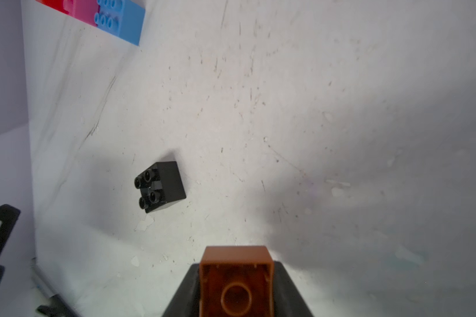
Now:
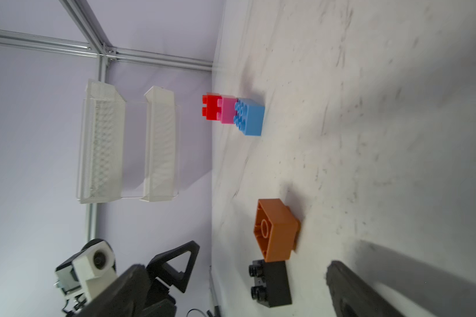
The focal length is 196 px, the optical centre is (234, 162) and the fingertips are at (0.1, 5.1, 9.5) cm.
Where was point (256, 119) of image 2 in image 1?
[134, 20]
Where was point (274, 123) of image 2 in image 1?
[160, 26]
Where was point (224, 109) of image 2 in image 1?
out of view
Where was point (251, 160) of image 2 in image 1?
[121, 79]
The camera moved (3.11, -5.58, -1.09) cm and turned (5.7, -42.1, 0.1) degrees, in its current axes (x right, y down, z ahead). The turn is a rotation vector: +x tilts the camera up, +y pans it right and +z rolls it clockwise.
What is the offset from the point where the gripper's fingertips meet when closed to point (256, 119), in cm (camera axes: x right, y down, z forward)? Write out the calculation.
Same point in image 1: (134, 20)
Lens distortion: small, but non-square pixels can throw off triangulation
Estimated depth ~ 21.6 cm
Right of the camera ~ 2.4 cm
Down from the camera ~ -4.5 cm
Offset = (right, down, depth) - fingertips = (2.4, -4.5, 21.6) - (0.1, 5.1, 9.5) = (2.3, -9.6, 12.1) cm
Between the fingers? no
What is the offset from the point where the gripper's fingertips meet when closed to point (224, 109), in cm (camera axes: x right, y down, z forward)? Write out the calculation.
Same point in image 1: out of view, so can't triangulate
Estimated depth ~ 25.3 cm
Right of the camera ~ -1.3 cm
Down from the camera ~ -6.4 cm
Offset = (right, down, depth) - fingertips = (-1.3, -6.4, 25.3) - (0.1, 5.1, 9.5) = (-1.4, -11.5, 15.8) cm
Between the fingers? no
